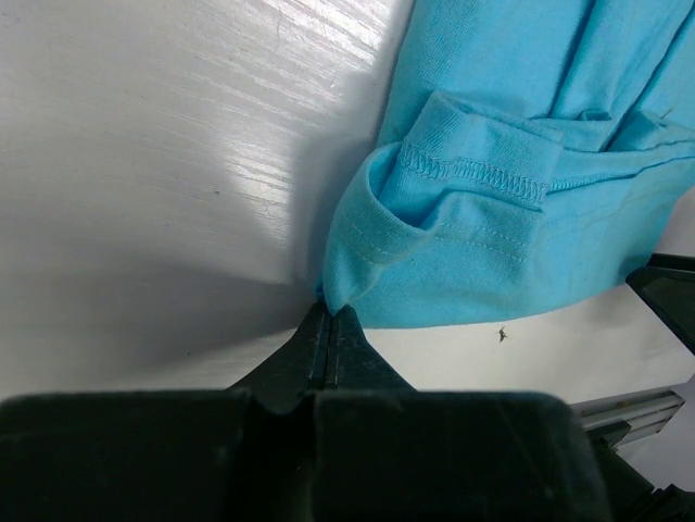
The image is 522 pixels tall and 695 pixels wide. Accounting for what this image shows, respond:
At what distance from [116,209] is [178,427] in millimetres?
83

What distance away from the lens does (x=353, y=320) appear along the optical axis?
12.5cm

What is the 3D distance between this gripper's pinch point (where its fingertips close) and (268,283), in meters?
0.028

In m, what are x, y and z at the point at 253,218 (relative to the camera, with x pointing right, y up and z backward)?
(-0.027, 0.014, -0.119)

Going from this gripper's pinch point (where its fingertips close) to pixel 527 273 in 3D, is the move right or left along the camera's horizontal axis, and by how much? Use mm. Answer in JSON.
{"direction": "right", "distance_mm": 70}

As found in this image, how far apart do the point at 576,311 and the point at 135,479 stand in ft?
0.925

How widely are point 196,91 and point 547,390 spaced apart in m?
0.314

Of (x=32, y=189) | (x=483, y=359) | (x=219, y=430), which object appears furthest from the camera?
(x=483, y=359)

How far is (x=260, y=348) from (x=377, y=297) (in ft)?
0.144

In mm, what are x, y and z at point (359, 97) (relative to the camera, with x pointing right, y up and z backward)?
(3, 46, -116)

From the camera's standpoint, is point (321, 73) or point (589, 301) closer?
point (321, 73)

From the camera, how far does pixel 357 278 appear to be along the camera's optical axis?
0.435ft

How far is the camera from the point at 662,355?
0.433 metres

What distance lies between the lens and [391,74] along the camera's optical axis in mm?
117

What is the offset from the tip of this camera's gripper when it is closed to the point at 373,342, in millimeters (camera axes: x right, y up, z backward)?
(15, -15, -26)

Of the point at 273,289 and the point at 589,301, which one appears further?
the point at 589,301

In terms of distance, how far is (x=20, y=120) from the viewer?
82 mm

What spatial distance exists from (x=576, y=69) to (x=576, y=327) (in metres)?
0.190

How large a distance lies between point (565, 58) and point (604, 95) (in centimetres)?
2.4

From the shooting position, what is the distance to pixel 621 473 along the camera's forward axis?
40.9 centimetres

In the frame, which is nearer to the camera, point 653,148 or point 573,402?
point 653,148

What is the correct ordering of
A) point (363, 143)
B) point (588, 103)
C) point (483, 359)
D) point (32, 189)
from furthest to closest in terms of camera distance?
point (483, 359) → point (588, 103) → point (363, 143) → point (32, 189)

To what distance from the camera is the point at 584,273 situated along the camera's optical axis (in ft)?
0.675

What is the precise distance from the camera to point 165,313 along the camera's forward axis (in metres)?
0.120

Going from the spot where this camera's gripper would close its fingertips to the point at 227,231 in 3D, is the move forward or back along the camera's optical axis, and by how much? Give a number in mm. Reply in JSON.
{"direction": "back", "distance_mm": 33}

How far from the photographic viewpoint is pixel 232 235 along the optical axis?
118mm

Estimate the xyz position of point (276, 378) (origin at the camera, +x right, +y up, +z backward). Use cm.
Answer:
(-1.5, -2.2, -8.3)
